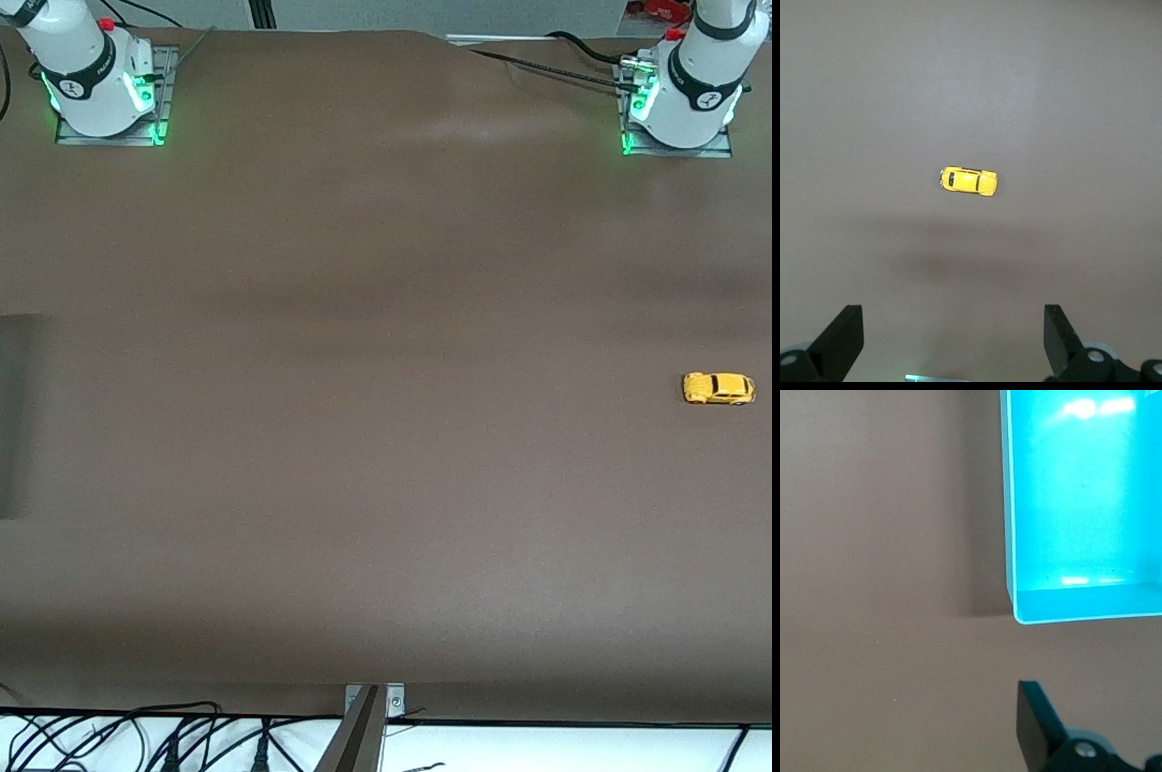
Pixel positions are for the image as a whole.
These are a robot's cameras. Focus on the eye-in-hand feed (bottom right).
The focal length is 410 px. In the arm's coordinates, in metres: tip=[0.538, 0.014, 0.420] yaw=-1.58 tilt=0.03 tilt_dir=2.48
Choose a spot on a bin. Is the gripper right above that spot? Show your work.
Bin: at (1011, 487)
Where the gripper would land: (924, 539)
Gap right in the image: about 0.109 m
Gap up in the image: about 0.074 m
Image right, in the arm's axes = (cos(yaw), sin(yaw)) = (cos(-1.58), sin(-1.58)) = (-0.009, -1.000)
Image up, in the arm's axes = (-sin(yaw), cos(yaw)) = (1.000, -0.009)
Move = gap right * image right + gap up * image up = 0.109 * (-0.009, -1.000) + 0.074 * (1.000, -0.009) = (0.073, -0.110) m
New position = tip + move = (0.538, 0.014) + (0.073, -0.110) = (0.611, -0.096) m
Length of the move = sqrt(0.073^2 + (-0.110)^2) = 0.132 m
Lined up (within 0.02 m)? 0.132 >= 0.02, so no
